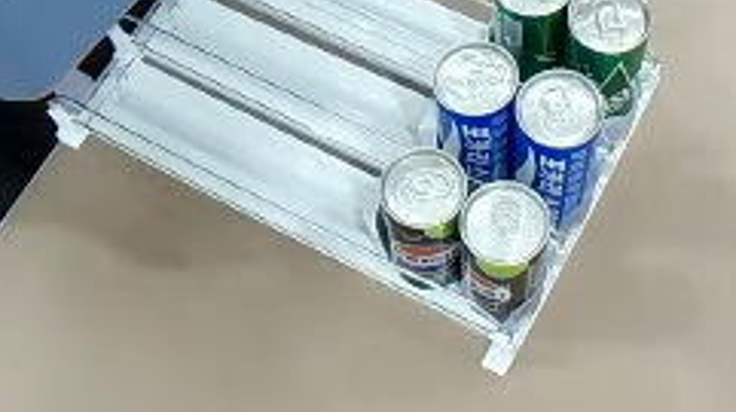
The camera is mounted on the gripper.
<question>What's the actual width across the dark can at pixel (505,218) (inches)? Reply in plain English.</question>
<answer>The width of the dark can at pixel (505,218) is 1.8 in.</answer>
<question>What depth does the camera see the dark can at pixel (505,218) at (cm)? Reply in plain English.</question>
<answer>The dark can at pixel (505,218) sits 62.3 cm from the camera.</answer>
